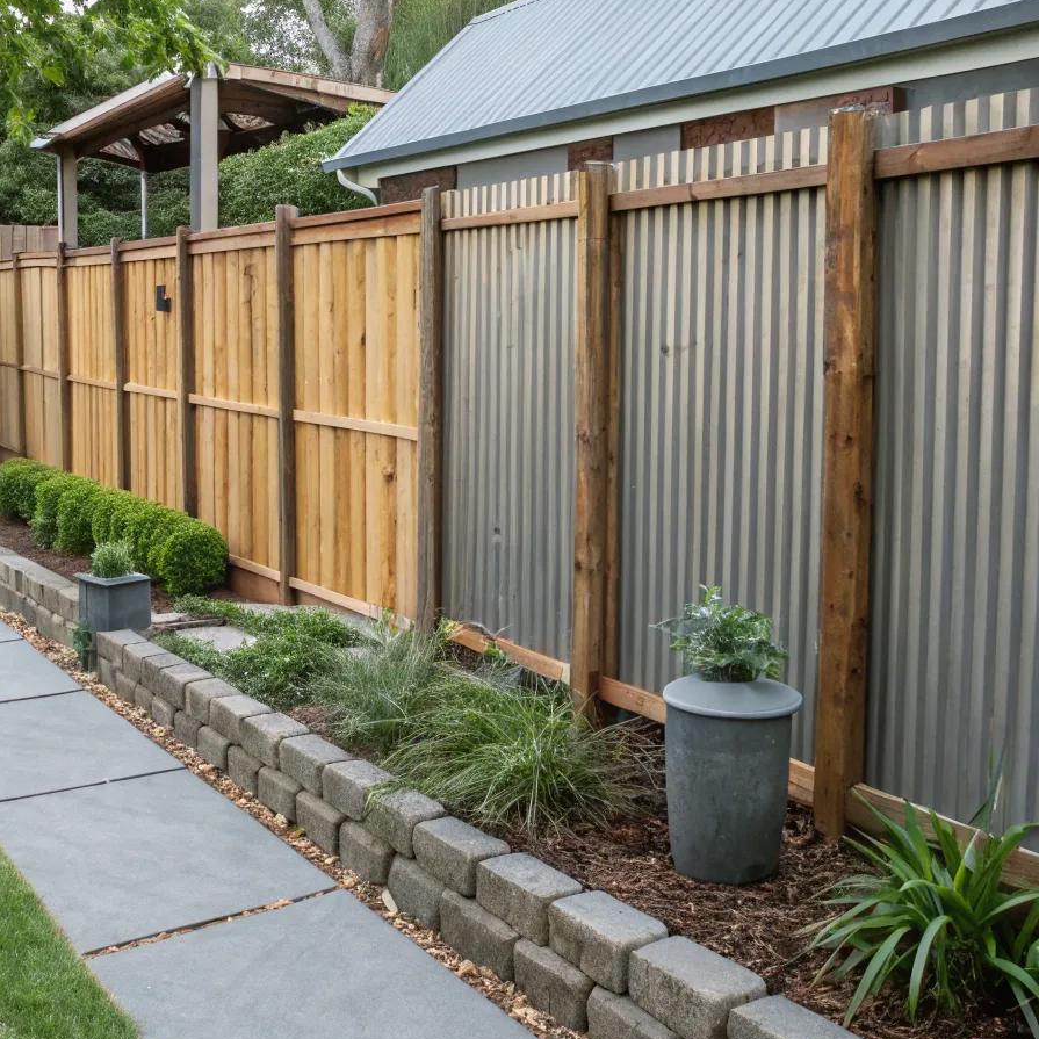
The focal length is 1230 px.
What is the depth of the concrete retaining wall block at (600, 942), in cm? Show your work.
Edge pixels: (548, 907), (628, 965)
True span ≈ 22.4 cm
Apparent span = sqrt((628 - 548)^2 + (965 - 907)^2) = 99 px
Distance from the camera = focal length * true span / apparent span = 1230 * 22.4 / 99 = 278.3 cm
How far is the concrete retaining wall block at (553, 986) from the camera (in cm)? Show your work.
Edge pixels: (516, 941), (585, 1031)
True span ≈ 26.1 cm
Apparent span = sqrt((585 - 516)^2 + (1031 - 941)^2) = 113 px
Distance from the camera = focal length * true span / apparent span = 1230 * 26.1 / 113 = 284.1 cm
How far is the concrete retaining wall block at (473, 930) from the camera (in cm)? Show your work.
Edge pixels: (439, 907), (513, 963)
True span ≈ 23.2 cm
Apparent span = sqrt((513 - 439)^2 + (963 - 907)^2) = 93 px
Distance from the camera = focal length * true span / apparent span = 1230 * 23.2 / 93 = 306.8 cm
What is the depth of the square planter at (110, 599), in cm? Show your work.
Edge pixels: (78, 602), (151, 602)
True span ≈ 34.5 cm
Apparent span = 151 - 78 = 73 px
Distance from the camera = focal length * true span / apparent span = 1230 * 34.5 / 73 = 581.3 cm
